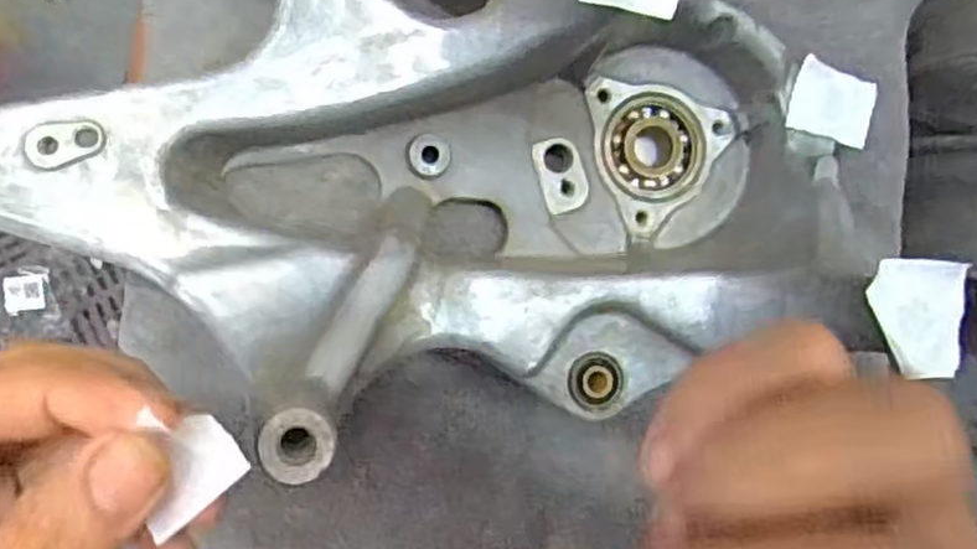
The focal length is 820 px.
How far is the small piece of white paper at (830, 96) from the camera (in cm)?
34.3
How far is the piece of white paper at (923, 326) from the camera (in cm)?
24.5
